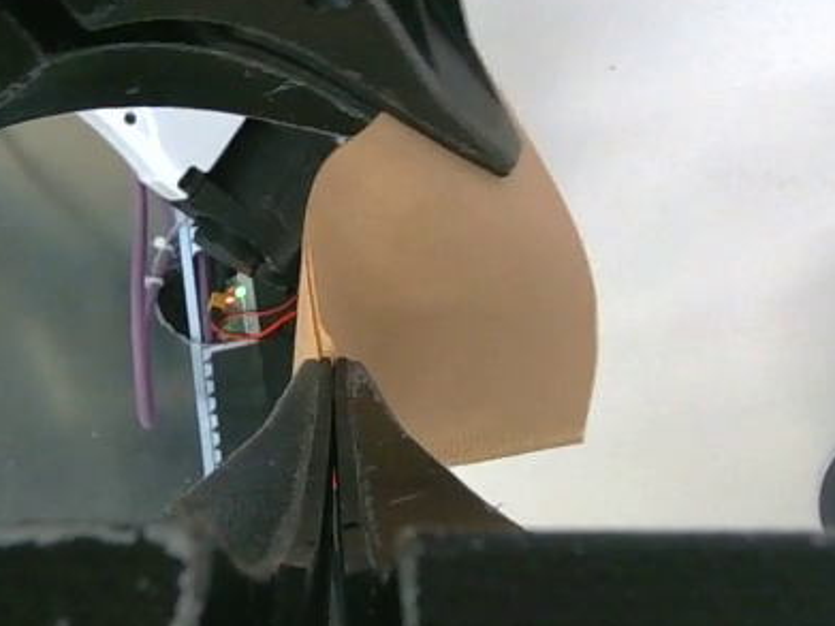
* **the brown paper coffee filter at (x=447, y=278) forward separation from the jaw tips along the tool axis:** 0.028 m.
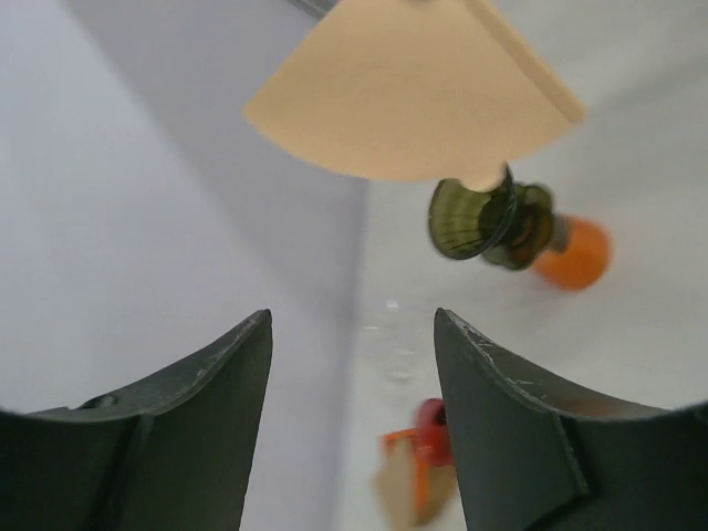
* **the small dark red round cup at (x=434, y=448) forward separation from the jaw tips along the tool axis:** 0.074 m.
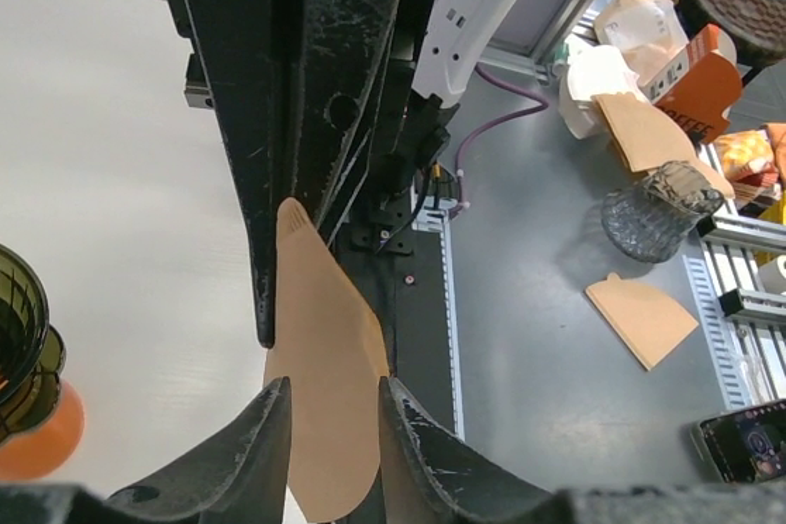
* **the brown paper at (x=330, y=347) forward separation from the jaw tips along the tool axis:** 0.019 m.
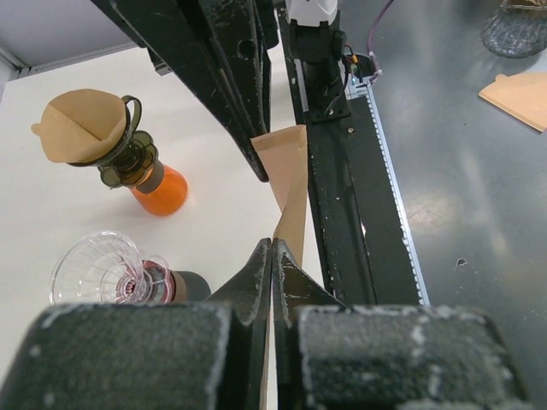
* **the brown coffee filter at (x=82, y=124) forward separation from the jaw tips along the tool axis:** 0.288 m.
